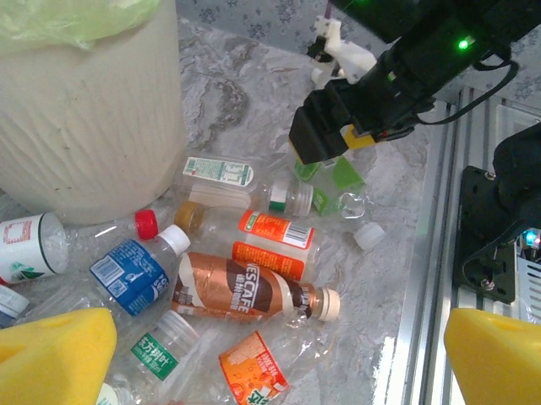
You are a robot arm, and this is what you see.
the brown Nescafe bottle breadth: 4.9 cm
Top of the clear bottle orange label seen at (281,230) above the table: 6.4 cm
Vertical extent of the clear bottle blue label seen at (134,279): 6.2 cm
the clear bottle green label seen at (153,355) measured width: 1.9 cm
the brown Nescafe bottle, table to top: 6.4 cm
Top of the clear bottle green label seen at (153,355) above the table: 4.7 cm
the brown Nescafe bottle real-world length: 16.0 cm
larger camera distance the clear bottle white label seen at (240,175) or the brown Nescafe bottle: The clear bottle white label
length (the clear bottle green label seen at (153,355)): 3.8 cm
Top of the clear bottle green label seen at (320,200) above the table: 4.0 cm
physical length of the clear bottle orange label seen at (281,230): 7.4 cm
